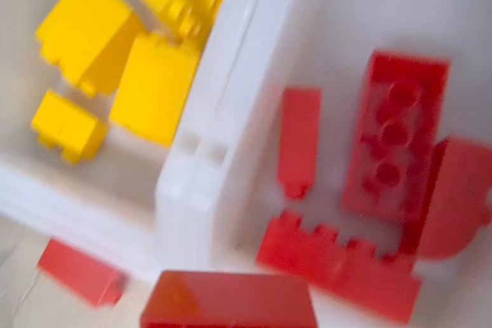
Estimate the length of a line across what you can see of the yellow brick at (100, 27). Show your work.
Physical span ≈ 4.3 cm
Opposite edges: (63, 74), (123, 0)
Apparent span = √((123 - 63)² + (74 - 0)²) = 95 px
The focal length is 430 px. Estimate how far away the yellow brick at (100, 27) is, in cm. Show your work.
Distance from the camera = focal length · physical span / apparent span = 430 · 4.3 / 95 = 19.5 cm
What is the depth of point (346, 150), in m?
0.204
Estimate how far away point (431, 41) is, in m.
0.201
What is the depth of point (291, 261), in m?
0.175
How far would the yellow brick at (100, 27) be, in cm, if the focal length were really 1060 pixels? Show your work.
Distance from the camera = focal length · physical span / apparent span = 1060 · 4.3 / 95 = 48.0 cm
